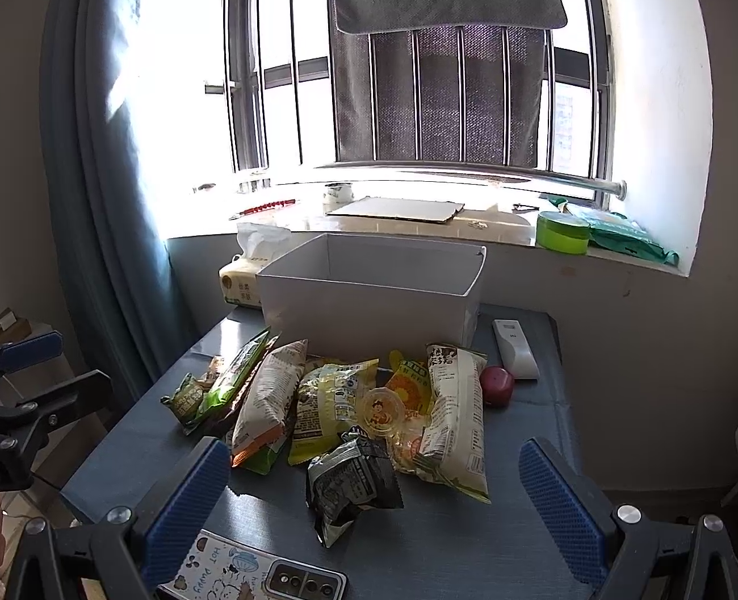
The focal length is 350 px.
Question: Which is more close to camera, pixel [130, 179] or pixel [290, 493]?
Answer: pixel [290, 493]

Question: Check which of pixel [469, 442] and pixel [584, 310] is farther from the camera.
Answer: pixel [584, 310]

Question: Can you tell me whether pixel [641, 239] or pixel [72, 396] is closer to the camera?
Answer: pixel [72, 396]

